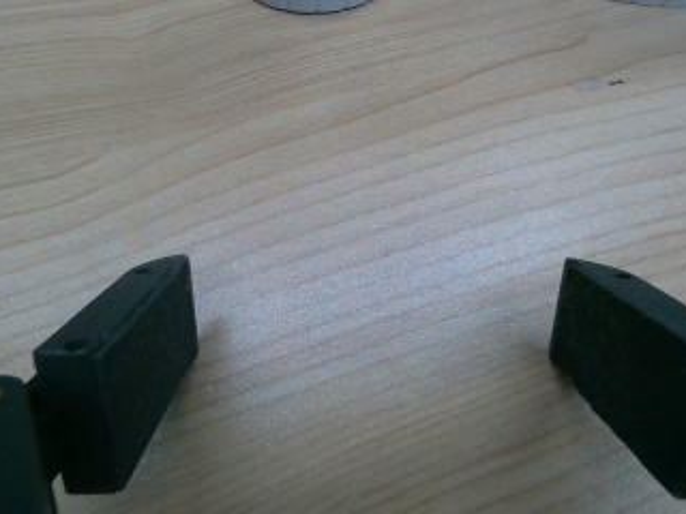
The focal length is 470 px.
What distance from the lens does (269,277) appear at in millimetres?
120

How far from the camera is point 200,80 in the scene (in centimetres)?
15.1

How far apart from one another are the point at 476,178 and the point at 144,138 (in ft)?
0.329

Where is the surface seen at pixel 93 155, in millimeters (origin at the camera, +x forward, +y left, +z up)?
(136, 74, 30)

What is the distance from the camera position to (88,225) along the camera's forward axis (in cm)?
12.6

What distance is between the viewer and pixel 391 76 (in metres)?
0.158

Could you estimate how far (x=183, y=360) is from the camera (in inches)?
3.90

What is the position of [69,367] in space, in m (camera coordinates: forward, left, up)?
(0.061, 0.036, -0.015)

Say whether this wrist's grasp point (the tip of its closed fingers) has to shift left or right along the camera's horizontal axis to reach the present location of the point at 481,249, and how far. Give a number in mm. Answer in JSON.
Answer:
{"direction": "right", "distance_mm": 31}

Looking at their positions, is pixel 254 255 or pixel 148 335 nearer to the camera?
pixel 148 335

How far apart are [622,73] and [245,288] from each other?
148 millimetres

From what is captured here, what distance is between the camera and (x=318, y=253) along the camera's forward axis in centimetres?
12.4

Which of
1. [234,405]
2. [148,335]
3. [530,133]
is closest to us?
[148,335]

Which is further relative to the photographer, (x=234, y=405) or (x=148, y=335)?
(x=234, y=405)

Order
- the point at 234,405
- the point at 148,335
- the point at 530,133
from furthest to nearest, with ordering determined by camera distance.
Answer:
1. the point at 530,133
2. the point at 234,405
3. the point at 148,335

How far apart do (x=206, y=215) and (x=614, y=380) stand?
0.104 metres

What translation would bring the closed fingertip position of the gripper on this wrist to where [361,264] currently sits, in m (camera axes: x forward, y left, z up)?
(0.009, 0.002, 0.006)

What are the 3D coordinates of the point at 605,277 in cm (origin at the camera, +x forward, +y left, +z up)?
(9.1, -5.1, -0.4)

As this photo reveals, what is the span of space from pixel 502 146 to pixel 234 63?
9.3 centimetres

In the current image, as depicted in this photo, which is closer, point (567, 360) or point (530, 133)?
point (567, 360)

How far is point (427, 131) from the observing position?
14.8 centimetres

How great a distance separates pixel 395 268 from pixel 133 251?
0.070m

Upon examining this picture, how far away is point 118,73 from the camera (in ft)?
0.493

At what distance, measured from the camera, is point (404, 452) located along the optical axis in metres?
0.096

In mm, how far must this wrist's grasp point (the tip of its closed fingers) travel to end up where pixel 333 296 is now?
10

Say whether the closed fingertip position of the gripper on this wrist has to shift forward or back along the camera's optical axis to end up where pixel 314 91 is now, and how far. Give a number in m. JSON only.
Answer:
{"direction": "forward", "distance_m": 0.040}
